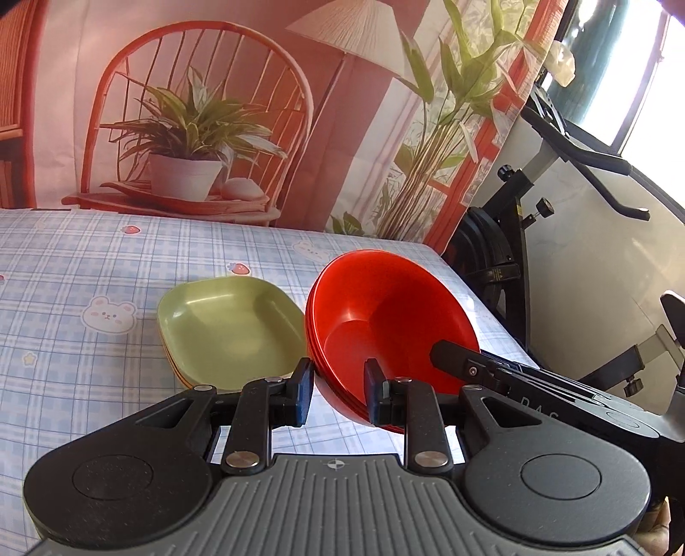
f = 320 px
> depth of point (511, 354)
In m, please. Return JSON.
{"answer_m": 0.509}
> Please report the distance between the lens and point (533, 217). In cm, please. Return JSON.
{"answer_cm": 75.4}
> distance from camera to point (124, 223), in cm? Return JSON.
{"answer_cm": 40.8}
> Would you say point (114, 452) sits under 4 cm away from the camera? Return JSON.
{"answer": false}
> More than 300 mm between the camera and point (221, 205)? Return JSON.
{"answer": true}
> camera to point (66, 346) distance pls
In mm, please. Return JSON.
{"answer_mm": 235}
